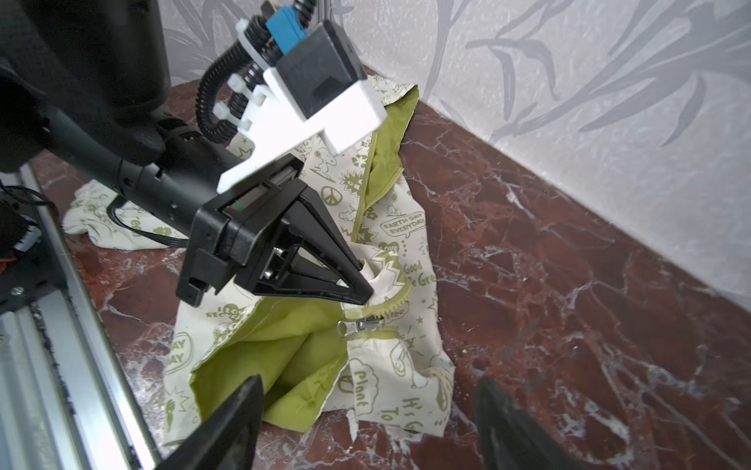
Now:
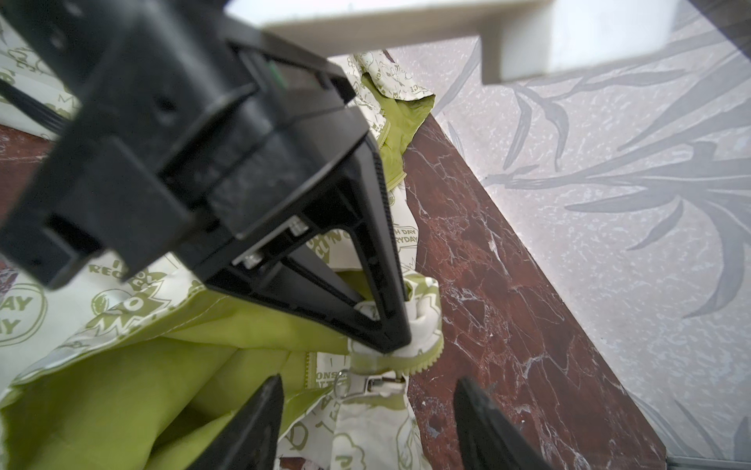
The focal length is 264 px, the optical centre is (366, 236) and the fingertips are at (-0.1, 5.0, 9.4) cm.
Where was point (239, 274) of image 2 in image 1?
[265, 283]
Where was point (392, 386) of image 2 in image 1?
[375, 324]
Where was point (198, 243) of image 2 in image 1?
[241, 274]
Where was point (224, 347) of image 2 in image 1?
[292, 338]
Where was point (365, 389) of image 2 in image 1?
[357, 329]
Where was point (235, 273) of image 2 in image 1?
[263, 283]
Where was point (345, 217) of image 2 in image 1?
[296, 239]
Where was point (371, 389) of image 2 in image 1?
[361, 328]
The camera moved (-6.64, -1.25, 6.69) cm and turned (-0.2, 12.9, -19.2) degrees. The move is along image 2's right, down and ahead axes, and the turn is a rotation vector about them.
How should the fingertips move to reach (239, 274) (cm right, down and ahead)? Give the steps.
Match in image 1: (265, 283)
Lens distortion: small
Corrected for the turn = (265, 283) rotated by (0.2, -12.9, 19.2) degrees = (179, 237)
Parallax in x = 179 − 239 = -60 px
Pixels from centre = 179 − 366 = -187 px
Depth = (focal length × move right − pixels from centre × move ahead) / parallax = (264 × (-6.64) − (-187) × 6.69) / (-60) = (-1752.96 − (-1251.03)) / (-60) = -501.93 / (-60) = 8.4 cm
Right of the camera = (x − centre x) × depth / focal length = (239 − 366) × 8.4 / 264 = -4.0 cm
Down from the camera = (y − centre y) × depth / focal length = (274 − 236) × 8.4 / 264 = 1.2 cm
From the fingertips = (right, down, depth) − fingertips = (-4.0, 1.2, 8.4) − (-0.1, 5.0, 9.4) = (-3.9, -3.8, -1.0) cm
If I closed now, would that point be between the fingertips? no
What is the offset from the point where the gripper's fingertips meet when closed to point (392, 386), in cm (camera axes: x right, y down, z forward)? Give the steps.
Match in image 1: (375, 324)
Lens distortion: small
Corrected for the turn = (375, 324) rotated by (0.2, -12.9, 19.2) degrees = (286, 314)
Parallax in x = 286 − 392 = -106 px
Pixels from centre = 286 − 366 = -80 px
Depth = (focal length × move right − pixels from centre × move ahead) / parallax = (264 × (-6.64) − (-80) × 6.69) / (-106) = (-1752.96 − (-535.2)) / (-106) = -1217.76 / (-106) = 11.5 cm
Right of the camera ≈ 1.2 cm
Down from the camera ≈ 6.1 cm
From the fingertips = (right, down, depth) − fingertips = (1.2, 6.1, 11.5) − (-0.1, 5.0, 9.4) = (1.3, 1.1, 2.1) cm
If I closed now, would that point be between the fingertips? no
